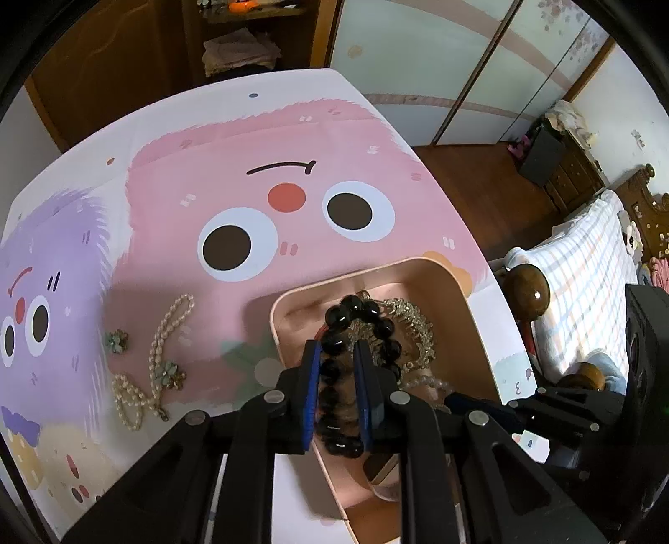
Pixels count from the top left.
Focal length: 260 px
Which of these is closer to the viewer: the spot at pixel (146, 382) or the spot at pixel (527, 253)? The spot at pixel (146, 382) is closest.
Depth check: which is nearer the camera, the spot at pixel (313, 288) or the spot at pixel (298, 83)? Closer: the spot at pixel (313, 288)
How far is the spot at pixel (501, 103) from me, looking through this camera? It's about 101.3 centimeters away.
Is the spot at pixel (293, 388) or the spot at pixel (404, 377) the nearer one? The spot at pixel (293, 388) sits closer.
